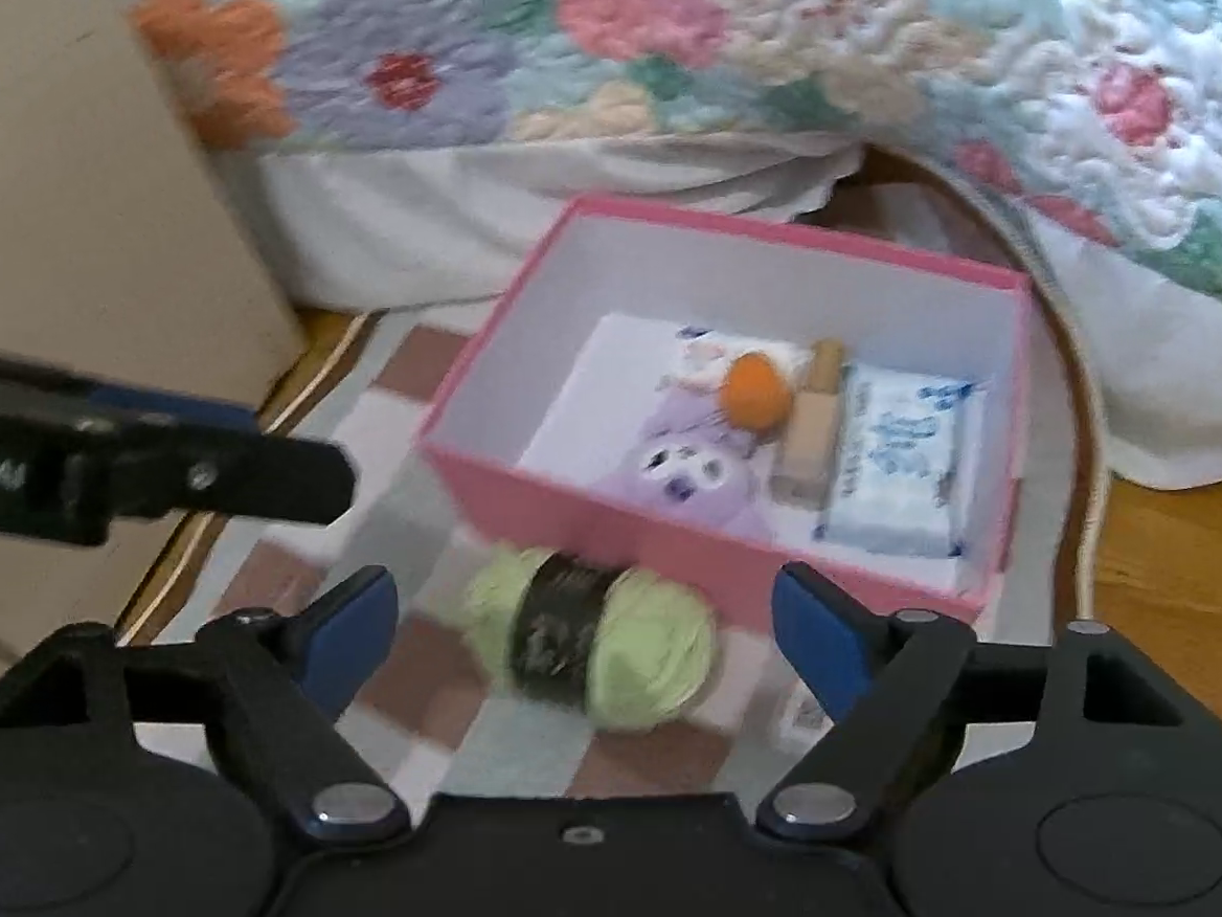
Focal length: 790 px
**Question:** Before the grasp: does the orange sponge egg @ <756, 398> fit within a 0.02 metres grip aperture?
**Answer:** nope

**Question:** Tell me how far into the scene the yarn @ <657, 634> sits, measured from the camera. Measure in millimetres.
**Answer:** Depth: 333 millimetres.

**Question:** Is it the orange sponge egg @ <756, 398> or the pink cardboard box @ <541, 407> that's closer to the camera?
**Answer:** The closer one is the orange sponge egg.

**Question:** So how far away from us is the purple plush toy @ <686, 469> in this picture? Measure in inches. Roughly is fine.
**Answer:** The depth is 17 inches.

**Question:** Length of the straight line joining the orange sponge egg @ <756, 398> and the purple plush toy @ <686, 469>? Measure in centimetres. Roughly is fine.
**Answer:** Somewhere around 6 centimetres.

